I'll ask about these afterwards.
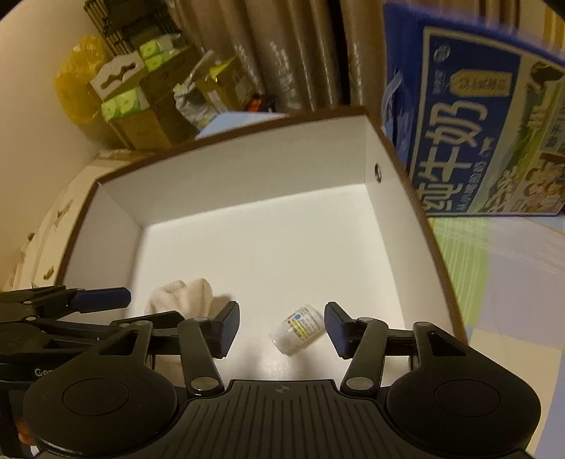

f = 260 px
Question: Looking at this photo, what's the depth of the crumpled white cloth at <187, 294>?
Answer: 0.231 m

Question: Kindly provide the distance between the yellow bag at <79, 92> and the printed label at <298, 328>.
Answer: 1.442 m

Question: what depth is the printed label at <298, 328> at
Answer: 0.224 m

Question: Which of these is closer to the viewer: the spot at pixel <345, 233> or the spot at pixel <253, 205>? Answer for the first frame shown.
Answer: the spot at pixel <345, 233>

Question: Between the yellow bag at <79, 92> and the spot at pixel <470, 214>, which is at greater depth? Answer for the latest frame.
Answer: the yellow bag at <79, 92>

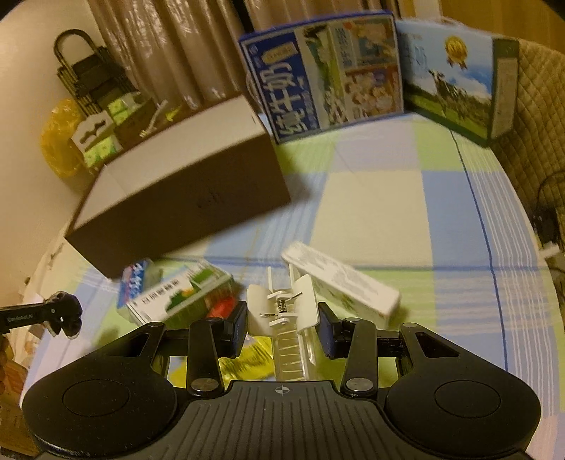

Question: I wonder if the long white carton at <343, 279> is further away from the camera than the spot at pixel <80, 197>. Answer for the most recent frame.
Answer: no

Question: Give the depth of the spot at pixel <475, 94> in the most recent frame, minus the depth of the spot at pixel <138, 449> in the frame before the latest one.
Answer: 0.254 m

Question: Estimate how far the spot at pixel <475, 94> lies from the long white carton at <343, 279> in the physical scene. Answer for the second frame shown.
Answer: 0.378 m

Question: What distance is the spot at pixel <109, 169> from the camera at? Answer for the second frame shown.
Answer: 0.474 m

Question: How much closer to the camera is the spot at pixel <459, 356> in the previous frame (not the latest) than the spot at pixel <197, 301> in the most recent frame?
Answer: 0.198 m

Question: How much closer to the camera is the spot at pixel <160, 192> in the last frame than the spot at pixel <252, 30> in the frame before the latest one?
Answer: 0.781 m

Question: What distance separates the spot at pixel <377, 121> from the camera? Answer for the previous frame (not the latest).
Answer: 0.215 m

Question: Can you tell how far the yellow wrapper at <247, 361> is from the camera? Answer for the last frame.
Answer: 0.234 m

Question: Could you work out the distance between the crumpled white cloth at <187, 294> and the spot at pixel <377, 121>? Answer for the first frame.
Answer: 0.239 m

